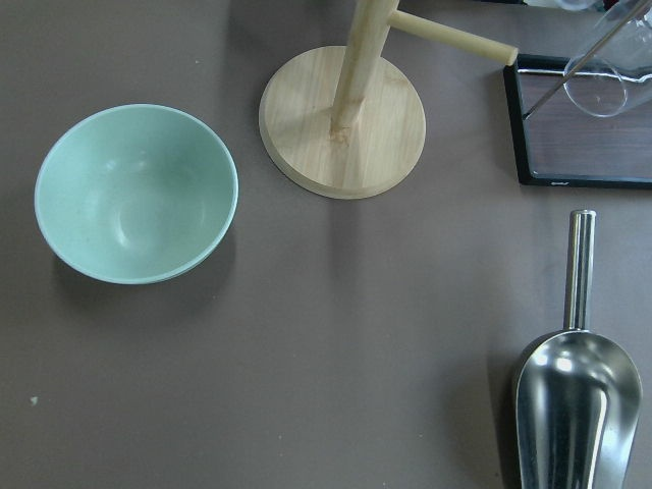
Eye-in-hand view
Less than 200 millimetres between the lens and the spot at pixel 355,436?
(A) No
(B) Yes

A

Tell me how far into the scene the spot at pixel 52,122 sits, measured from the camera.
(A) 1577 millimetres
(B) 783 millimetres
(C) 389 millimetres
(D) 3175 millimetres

C

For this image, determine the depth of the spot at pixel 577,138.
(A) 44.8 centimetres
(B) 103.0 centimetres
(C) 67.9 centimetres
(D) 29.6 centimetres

A

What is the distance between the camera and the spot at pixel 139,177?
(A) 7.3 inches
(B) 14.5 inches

B

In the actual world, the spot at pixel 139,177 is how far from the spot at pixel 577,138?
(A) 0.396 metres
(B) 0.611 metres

A

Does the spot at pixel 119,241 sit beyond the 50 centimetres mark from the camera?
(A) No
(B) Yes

A

